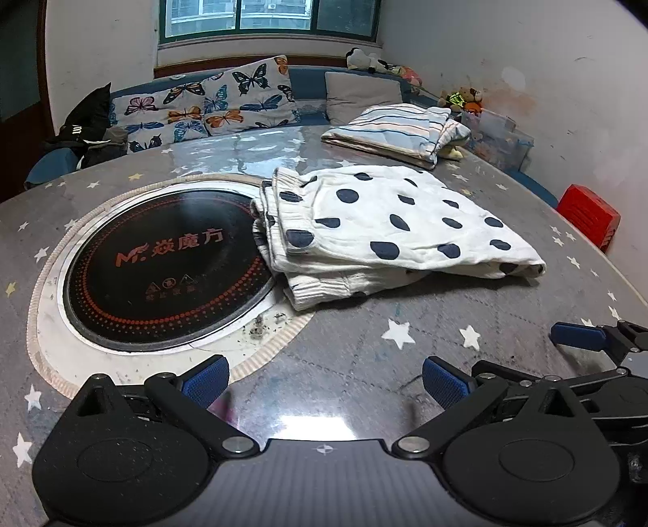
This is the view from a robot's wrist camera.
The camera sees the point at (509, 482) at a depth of 40 millimeters.
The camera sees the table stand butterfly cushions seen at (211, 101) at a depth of 1454 millimeters.
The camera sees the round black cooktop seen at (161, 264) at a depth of 242 millimeters.
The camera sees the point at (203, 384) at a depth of 111 millimeters.
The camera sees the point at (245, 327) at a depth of 203 millimeters.
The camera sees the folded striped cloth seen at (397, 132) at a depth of 450 millimeters.
